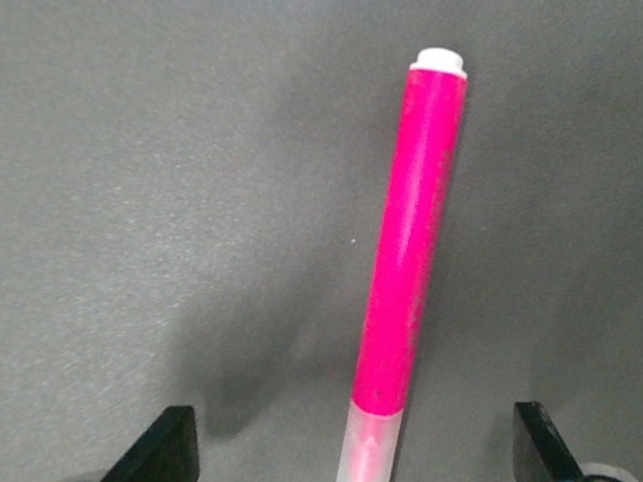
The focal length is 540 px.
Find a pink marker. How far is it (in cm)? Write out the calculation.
Position in the image: (438, 81)
Opposite edges: (370, 285), (425, 295)
Span in pixels = √((425 - 370)² + (295 - 285)²) = 56 px
True span ≈ 1.5 cm
Depth = focal length × true span / span in pixels = 540 × 1.5 / 56 = 14.5 cm
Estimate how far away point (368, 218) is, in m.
0.155
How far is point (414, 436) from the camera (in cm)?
16.5
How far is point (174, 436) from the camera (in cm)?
13.5
